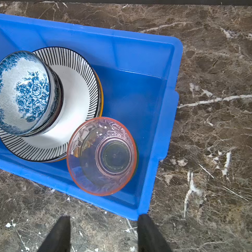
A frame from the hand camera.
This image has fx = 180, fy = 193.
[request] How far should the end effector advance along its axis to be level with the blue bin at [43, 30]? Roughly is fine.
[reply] About 29 centimeters, forward only.
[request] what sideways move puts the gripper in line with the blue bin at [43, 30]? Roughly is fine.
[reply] My estimate is 10 centimeters left.
